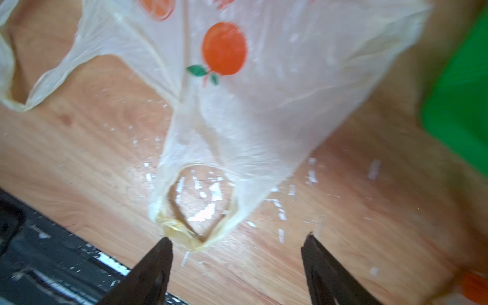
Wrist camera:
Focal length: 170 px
If the hand keeps moving straight where it points, how far until the fingertips are level with the bag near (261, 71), in centimeters? Use a full sentence. Answer: To be level with the bag, the gripper must still advance 18.2 cm.
Estimate the vertical offset, in the end effector's frame, from the end-effector axis to the bag. Give it in centimeters. Use a full sentence. Answer: For the arm to point straight at the bag, its up/down shift in the gripper's own frame is 7.2 cm up.
Horizontally speaking, is the bag right of the tool tip? True or false? Answer: true
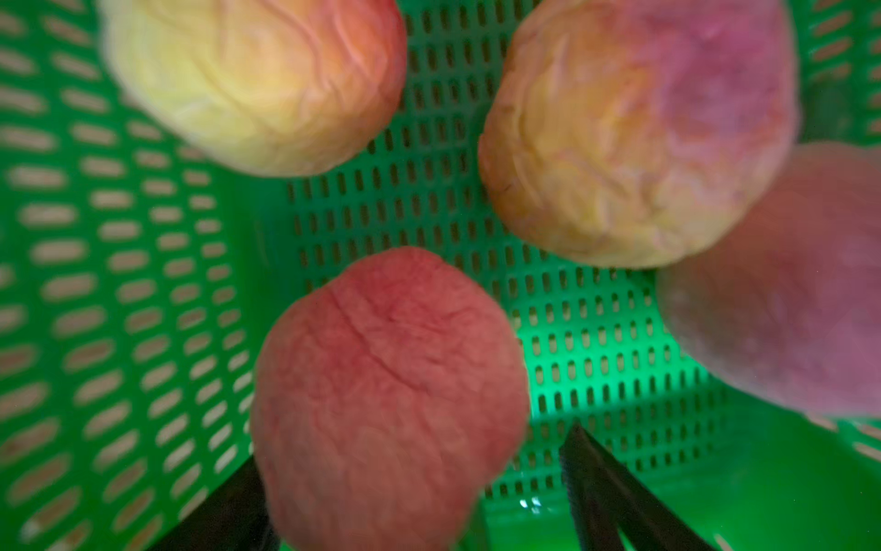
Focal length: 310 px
If the hand keeps moving straight where it points, how far until the fingertips are level with the green basket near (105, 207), in centimeters? Use a full sentence. Answer: To be level with the green basket, the gripper must still advance 0.8 cm.
Estimate the vertical offset, in the end effector's frame, from the end-effector axis to the yellow fruit near (638, 138). Give it in centimeters. Use a full sentence. Answer: For the arm to point straight at the yellow fruit near (638, 138), its up/down shift in the gripper's own frame is 8.2 cm up.
Horizontally speaking, is the yellow fruit near (638, 138) right of the tool tip? True or false? Answer: true
